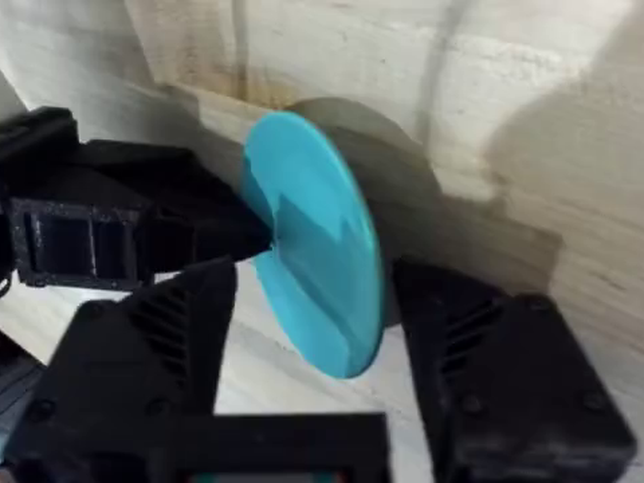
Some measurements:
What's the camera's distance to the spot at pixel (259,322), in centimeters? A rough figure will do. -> 29 cm.
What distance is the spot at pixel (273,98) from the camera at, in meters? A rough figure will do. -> That's 0.22 m.
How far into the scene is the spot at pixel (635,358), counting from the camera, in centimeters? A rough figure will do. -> Roughly 18 cm from the viewpoint.
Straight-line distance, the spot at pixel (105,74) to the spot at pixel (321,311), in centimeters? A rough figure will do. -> Close to 19 cm.
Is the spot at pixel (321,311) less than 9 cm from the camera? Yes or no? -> No.
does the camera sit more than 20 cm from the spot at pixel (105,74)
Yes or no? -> Yes.
